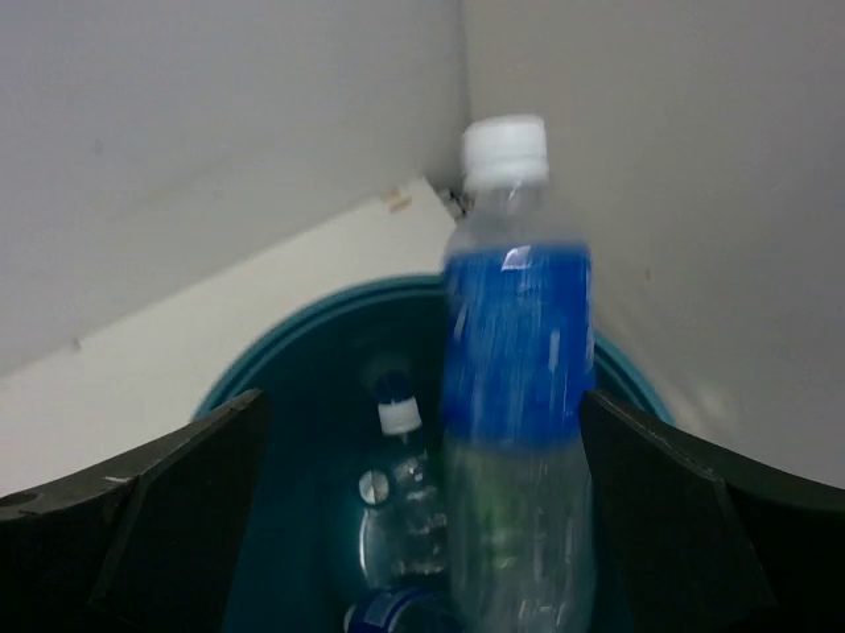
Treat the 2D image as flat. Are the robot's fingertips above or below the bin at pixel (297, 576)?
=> above
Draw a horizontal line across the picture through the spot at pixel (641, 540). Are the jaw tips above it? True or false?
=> true
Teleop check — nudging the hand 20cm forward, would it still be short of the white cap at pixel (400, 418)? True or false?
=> false
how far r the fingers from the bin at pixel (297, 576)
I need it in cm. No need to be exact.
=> 27cm
